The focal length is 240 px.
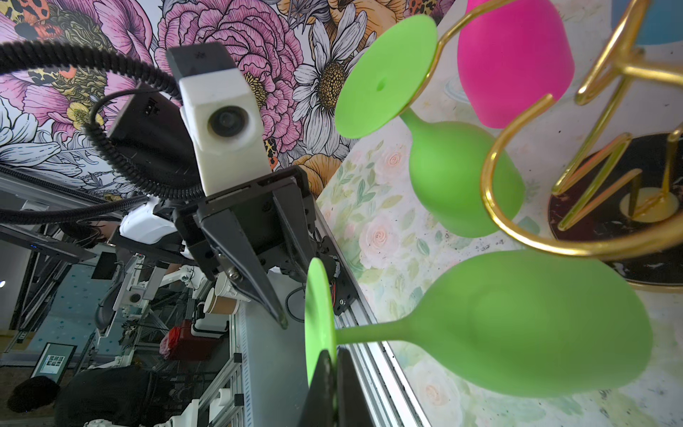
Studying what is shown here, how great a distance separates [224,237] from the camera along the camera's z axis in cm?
15.1

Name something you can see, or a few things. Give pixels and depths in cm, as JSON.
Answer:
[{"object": "bowl", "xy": [517, 326], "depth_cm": 11.5}]

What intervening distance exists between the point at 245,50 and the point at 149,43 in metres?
0.185

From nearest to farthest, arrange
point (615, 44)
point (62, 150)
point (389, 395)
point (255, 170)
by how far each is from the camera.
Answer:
point (615, 44)
point (255, 170)
point (389, 395)
point (62, 150)

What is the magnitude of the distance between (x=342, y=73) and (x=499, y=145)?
663 mm

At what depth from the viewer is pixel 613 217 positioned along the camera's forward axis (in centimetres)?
25.4

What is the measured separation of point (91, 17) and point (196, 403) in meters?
0.958

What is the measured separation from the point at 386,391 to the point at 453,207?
33.2cm

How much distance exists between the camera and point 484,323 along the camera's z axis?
117 millimetres

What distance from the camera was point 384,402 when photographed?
15.38 inches

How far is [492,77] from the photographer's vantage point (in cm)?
20.8

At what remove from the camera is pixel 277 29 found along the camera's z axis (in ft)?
1.791

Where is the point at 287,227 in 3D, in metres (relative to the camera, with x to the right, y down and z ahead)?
(-0.033, 0.001, 0.165)

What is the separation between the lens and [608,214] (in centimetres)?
25.7

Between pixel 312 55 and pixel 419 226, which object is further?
pixel 312 55

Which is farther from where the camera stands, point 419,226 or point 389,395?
point 419,226

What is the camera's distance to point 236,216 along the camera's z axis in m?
0.169

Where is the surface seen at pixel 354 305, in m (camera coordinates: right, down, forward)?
(0.041, 0.156, 0.504)
